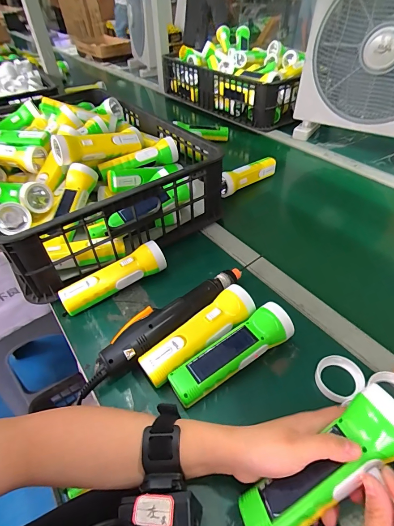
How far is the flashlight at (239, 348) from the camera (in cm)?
39.7
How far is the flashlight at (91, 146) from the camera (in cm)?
61.7
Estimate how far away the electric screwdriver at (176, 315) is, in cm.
45.1
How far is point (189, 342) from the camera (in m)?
0.395
